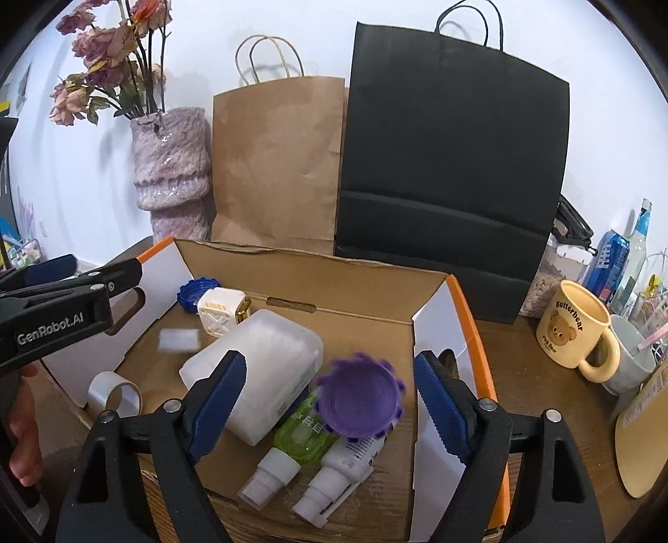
Looking through the camera, the open cardboard box at (434, 317) is about 0.225 m away.
In the real scene, the black bag at (451, 176) and the point at (407, 275) are separated by 0.112 m, point to point.
The estimated depth of the black bag at (451, 176) from the camera is 0.221 m.
Of the pair the point at (375, 194) and the white bottle at (342, 459), the one farther out is the point at (375, 194).
Judging by eye, the white plastic case at (259, 368) is 0.141 m from the camera.
